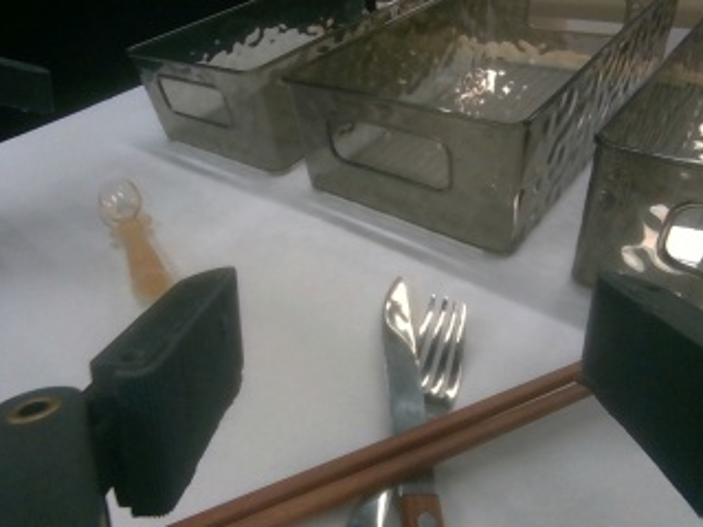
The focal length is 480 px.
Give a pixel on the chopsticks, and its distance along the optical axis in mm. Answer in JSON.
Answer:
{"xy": [431, 446], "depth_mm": 168}

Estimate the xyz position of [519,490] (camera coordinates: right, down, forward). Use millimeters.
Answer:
(59, 80, 165)

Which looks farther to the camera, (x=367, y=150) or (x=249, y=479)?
(x=367, y=150)

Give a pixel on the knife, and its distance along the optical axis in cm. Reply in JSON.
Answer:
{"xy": [403, 359], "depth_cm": 20.5}

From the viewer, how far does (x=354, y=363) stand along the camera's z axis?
0.710 ft

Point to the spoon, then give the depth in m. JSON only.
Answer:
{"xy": [132, 247], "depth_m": 0.299}

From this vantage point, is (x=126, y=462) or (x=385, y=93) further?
(x=385, y=93)

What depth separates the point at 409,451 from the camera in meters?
0.168

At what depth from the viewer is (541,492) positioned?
6.44 inches

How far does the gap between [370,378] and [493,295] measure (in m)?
0.076

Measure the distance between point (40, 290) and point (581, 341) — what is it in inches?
11.73

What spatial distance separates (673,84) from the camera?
0.256m

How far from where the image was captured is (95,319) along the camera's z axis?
26.3cm

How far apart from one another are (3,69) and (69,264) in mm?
115

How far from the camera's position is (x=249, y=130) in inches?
13.28

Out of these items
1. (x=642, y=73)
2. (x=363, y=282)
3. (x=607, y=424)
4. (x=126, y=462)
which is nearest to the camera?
(x=126, y=462)

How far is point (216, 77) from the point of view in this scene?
32.1 cm

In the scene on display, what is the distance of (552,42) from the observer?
414mm

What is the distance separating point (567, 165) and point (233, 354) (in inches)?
9.51

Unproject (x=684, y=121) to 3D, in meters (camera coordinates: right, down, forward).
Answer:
(0.229, -0.097, 0.318)
